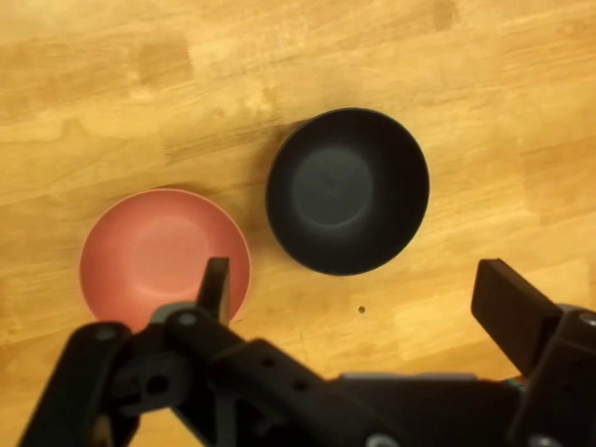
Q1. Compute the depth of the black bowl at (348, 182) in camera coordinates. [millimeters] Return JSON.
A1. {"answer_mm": 516}

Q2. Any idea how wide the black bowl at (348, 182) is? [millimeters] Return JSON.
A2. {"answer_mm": 166}

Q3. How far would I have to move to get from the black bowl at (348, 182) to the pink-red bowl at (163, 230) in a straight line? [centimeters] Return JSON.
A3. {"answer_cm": 21.6}

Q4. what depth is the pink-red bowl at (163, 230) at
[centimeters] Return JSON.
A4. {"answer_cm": 51.2}

